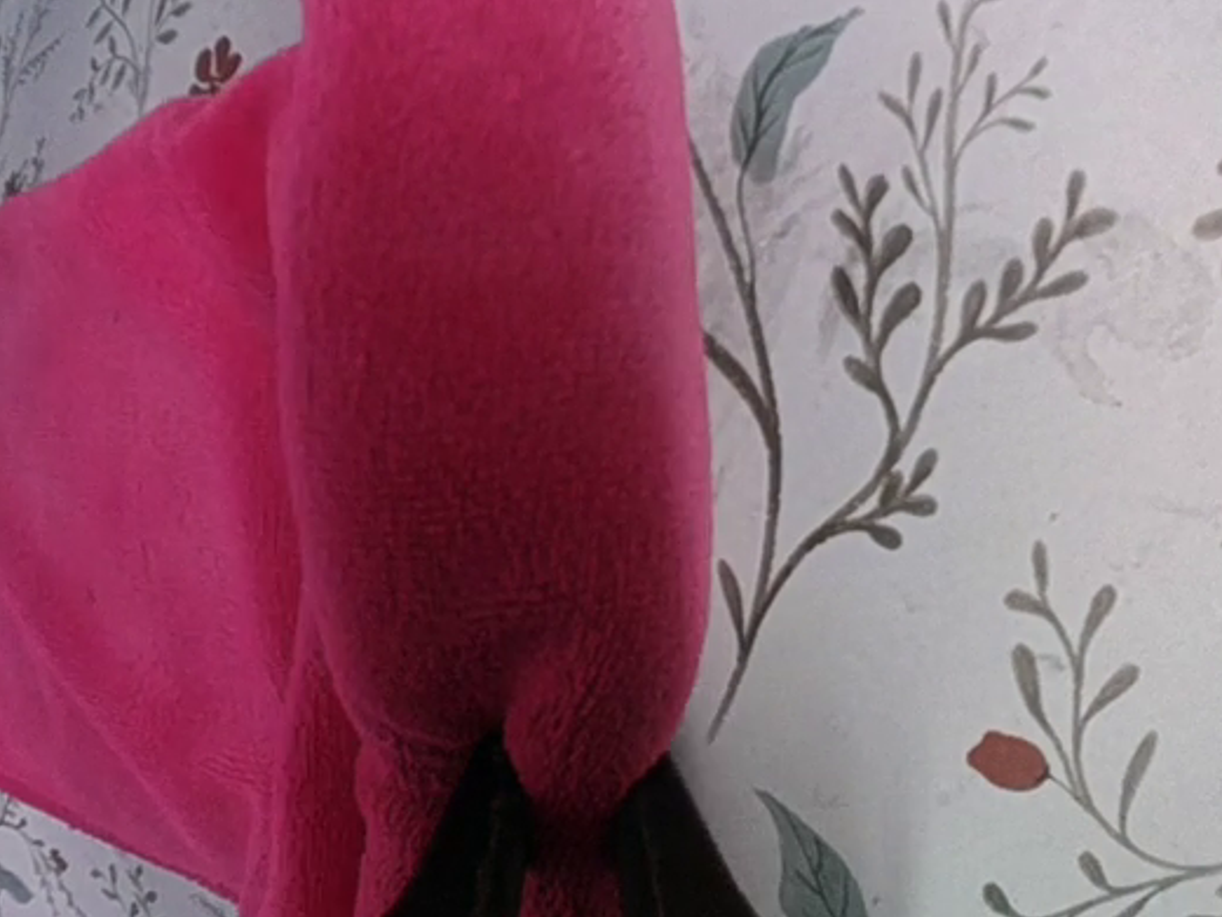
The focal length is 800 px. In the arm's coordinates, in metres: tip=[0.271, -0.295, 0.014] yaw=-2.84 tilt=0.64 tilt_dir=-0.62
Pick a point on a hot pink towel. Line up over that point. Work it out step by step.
Hot pink towel: pixel (313, 395)
Spot straight below the gripper: (573, 759)
Offset right in the picture ≈ -0.019 m
Offset up in the picture ≈ 0.048 m
Picture right, in the arm's axes = (cos(yaw), sin(yaw)) = (cos(-2.84), sin(-2.84)) = (-0.955, -0.297)
Picture up, in the arm's axes = (-sin(yaw), cos(yaw)) = (0.297, -0.955)
Move = offset right × picture right + offset up × picture up = -0.019 × (-0.955, -0.297) + 0.048 × (0.297, -0.955) = (0.032, -0.040) m
New position = tip + move = (0.271, -0.295) + (0.032, -0.040) = (0.303, -0.335) m
Distance to move = √(0.032² + (-0.040)²) = 0.051 m
Lined up already (within 0.02 m)? 0.051 ≥ 0.02, so no
